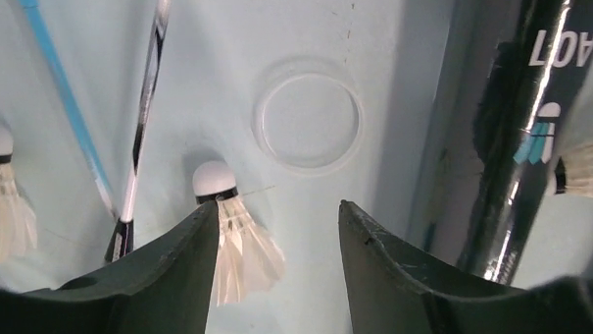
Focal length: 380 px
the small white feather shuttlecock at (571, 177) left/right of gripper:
Right.
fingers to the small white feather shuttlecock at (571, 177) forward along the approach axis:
6 cm.
